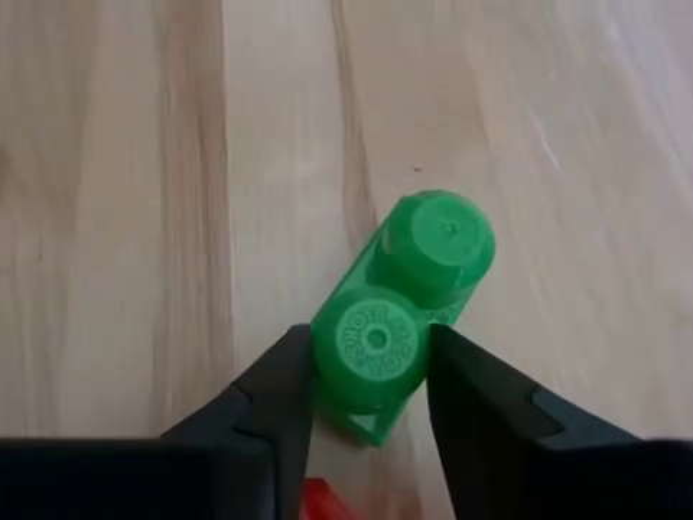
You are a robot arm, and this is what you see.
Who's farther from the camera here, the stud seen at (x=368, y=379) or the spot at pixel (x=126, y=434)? spot at pixel (x=126, y=434)
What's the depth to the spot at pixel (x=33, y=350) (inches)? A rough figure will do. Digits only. 5
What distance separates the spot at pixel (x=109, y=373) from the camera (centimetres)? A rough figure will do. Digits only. 12
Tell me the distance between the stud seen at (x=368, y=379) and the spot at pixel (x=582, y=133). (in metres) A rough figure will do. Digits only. 0.14
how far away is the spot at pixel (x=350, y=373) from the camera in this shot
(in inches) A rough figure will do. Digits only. 4
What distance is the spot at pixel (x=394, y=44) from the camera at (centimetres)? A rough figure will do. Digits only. 18
